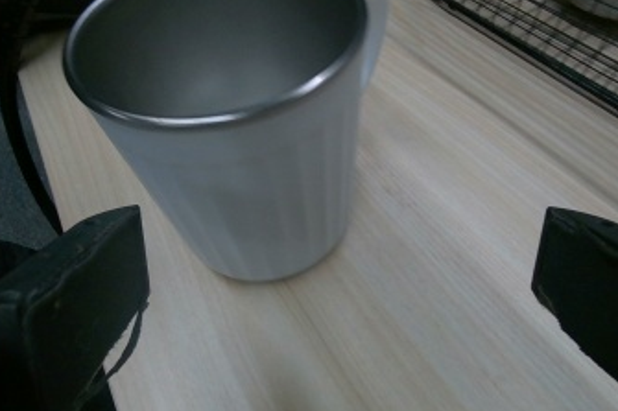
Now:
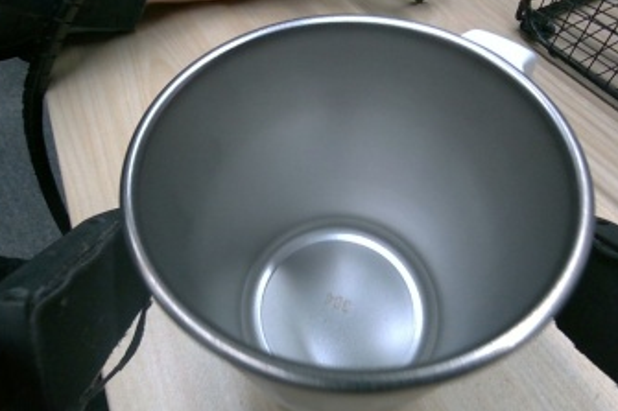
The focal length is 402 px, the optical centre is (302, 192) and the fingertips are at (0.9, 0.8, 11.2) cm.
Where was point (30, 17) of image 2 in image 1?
[0, 2]
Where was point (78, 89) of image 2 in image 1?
[48, 68]
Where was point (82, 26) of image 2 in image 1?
[46, 13]
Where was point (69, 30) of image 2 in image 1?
[35, 14]
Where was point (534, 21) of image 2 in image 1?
out of view
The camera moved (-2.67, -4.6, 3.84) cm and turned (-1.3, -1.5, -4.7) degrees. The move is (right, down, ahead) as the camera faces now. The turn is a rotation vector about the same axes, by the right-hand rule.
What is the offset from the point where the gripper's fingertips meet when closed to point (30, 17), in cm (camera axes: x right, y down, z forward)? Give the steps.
Same point in image 1: (0, 2)
Lens distortion: small
Corrected for the turn = (0, 2) rotated by (1.3, 1.5, 4.7) degrees = (29, -29)
Disparity in y = -29 - 17 = -46 px
Pixels from centre = -29 - 192 = -221 px
Depth = (focal length * move down - pixels from centre * move ahead) / disparity = (402 * (-4.6) - (-221) * 3.84) / (-46) = (-1849.2 - (-848.64)) / (-46) = -1000.56 / (-46) = 21.8 cm
Right of the camera: about -15.0 cm
Down from the camera: about -9.6 cm
Offset = (right, down, depth) - fingertips = (-15.0, -9.6, 21.8) - (0.9, 0.8, 11.2) = (-15.9, -10.4, 10.6) cm
Would the fingertips close on that exact spot? no
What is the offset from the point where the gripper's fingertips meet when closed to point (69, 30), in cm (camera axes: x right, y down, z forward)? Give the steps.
Same point in image 1: (35, 14)
Lens distortion: small
Corrected for the turn = (35, 14) rotated by (1.3, 1.5, 4.7) degrees = (63, -15)
Disparity in y = -15 - 30 = -45 px
Pixels from centre = -15 - 192 = -207 px
Depth = (focal length * move down - pixels from centre * move ahead) / disparity = (402 * (-4.6) - (-207) * 3.84) / (-45) = (-1849.2 - (-794.88)) / (-45) = -1054.32 / (-45) = 23.4 cm
Right of the camera: about -13.8 cm
Down from the camera: about -9.6 cm
Offset = (right, down, depth) - fingertips = (-13.8, -9.6, 23.4) - (0.9, 0.8, 11.2) = (-14.7, -10.4, 12.2) cm
Would the fingertips close on that exact spot? no
